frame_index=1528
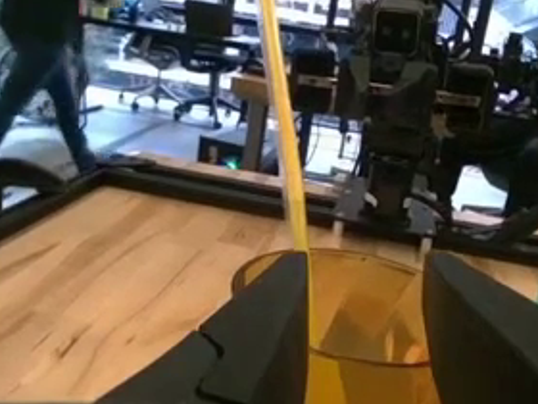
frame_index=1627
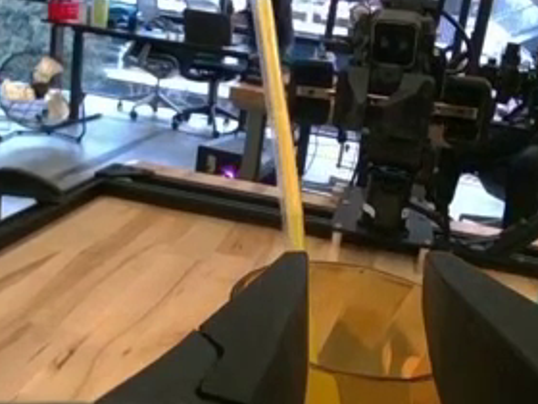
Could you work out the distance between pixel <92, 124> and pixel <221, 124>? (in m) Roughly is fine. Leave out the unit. 0.95
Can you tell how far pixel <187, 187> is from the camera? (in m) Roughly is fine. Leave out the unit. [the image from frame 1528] 0.82
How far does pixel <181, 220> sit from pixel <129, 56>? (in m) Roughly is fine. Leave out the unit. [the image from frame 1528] 4.32
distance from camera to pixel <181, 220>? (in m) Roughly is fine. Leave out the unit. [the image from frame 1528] 0.74
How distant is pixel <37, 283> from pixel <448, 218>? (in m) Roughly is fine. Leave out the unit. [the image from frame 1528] 0.48
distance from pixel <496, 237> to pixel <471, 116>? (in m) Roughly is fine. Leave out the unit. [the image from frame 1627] 0.25
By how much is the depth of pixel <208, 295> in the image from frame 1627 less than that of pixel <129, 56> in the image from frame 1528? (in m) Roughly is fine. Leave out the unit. 4.22
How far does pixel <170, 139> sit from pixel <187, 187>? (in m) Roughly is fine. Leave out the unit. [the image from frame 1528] 3.55
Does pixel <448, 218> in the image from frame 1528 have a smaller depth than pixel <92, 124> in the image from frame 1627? yes
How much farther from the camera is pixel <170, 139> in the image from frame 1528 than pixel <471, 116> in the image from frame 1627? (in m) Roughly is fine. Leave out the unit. 3.73
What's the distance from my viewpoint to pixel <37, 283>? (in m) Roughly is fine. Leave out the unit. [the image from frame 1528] 0.55
